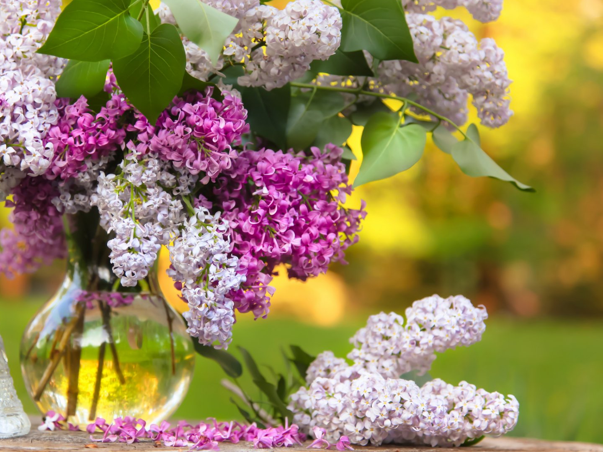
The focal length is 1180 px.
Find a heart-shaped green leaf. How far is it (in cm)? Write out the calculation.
Position in the image: (96, 25)
Edges: (42, 52), (130, 5)
Span in the image = √((130 − 42)² + (52 − 5)²) = 100 px
Real span ≈ 7.1 cm
Depth = focal length × real span ÷ span in the image = 1180 × 7.1 ÷ 100 = 83.8 cm
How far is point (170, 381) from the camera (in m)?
0.950
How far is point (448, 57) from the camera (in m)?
0.942
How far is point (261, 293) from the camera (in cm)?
87.1
